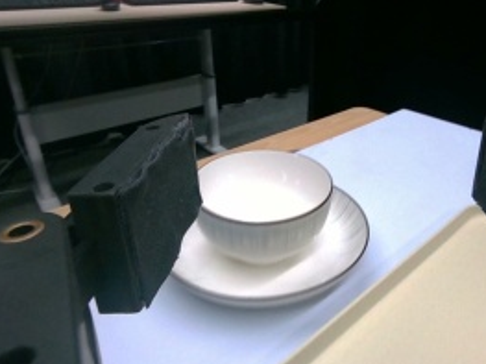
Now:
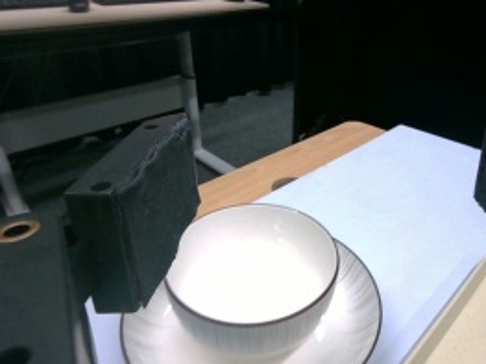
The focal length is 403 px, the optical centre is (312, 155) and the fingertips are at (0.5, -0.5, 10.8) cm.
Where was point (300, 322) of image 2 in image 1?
[297, 228]
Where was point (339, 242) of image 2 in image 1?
[337, 187]
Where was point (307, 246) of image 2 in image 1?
[308, 183]
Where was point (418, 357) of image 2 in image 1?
[397, 274]
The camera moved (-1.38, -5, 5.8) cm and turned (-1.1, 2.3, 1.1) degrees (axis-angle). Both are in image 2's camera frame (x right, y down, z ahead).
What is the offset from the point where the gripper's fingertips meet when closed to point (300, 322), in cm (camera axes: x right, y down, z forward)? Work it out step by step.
Match in image 1: (297, 228)
Lens distortion: small
Corrected for the turn = (297, 228) rotated by (1.1, -2.3, -1.1) degrees = (282, 221)
Disparity in y = 221 - 322 = -101 px
Pixels from centre = 221 - 155 = 66 px
Depth = (focal length * move down - pixels from centre * move ahead) / disparity = (403 * (-5) - 66 * 5.8) / (-101) = (-2015 - 382.8) / (-101) = -2397.8 / (-101) = 23.7 cm
Right of the camera = (x - centre x) * depth / focal length = (300 - 312) * 23.7 / 403 = -0.7 cm
Down from the camera = (y - centre y) * depth / focal length = (322 - 155) * 23.7 / 403 = 9.8 cm
Offset = (right, down, depth) - fingertips = (-0.7, 9.8, 23.7) - (0.5, -0.5, 10.8) = (-1.2, 10.3, 12.9) cm
If I closed now, would that point be between the fingertips? no
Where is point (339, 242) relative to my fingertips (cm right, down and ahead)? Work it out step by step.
Match in image 1: (337, 187)
Lens distortion: small
Corrected for the turn = (337, 187) rotated by (1.1, -2.3, -1.1) degrees = (321, 179)
Disparity in y = 179 - 242 = -63 px
Pixels from centre = 179 - 155 = 24 px
Depth = (focal length * move down - pixels from centre * move ahead) / disparity = (403 * (-5) - 24 * 5.8) / (-63) = (-2015 - 139.2) / (-63) = -2154.2 / (-63) = 34.2 cm
Right of the camera = (x - centre x) * depth / focal length = (339 - 312) * 34.2 / 403 = 2.3 cm
Down from the camera = (y - centre y) * depth / focal length = (242 - 155) * 34.2 / 403 = 7.4 cm
Offset = (right, down, depth) - fingertips = (2.3, 7.4, 34.2) - (0.5, -0.5, 10.8) = (1.8, 7.9, 23.4) cm
If I closed now, would that point be between the fingertips? no
